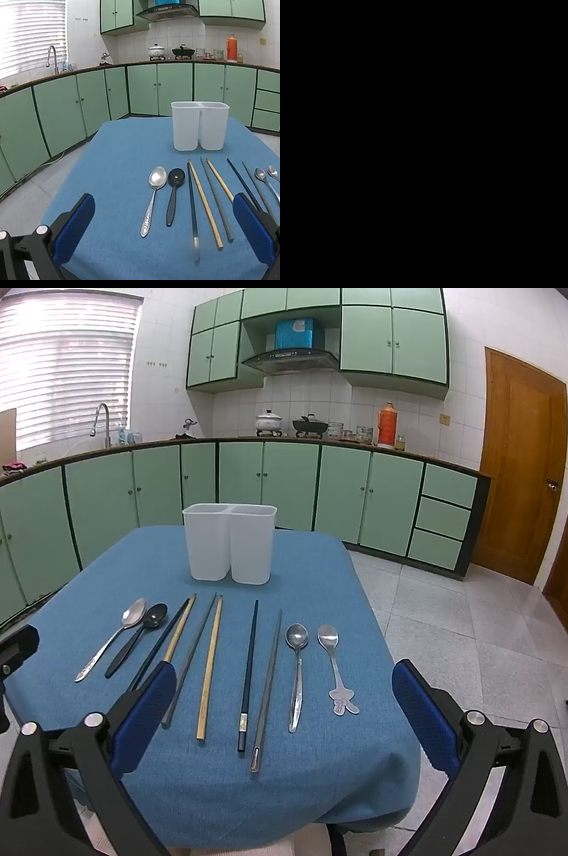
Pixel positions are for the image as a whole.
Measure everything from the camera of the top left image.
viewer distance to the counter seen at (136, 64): 82.4 in.
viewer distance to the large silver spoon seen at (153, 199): 11.4 in.
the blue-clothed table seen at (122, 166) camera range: 15.8 in.
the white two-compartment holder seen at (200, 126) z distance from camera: 16.4 in.
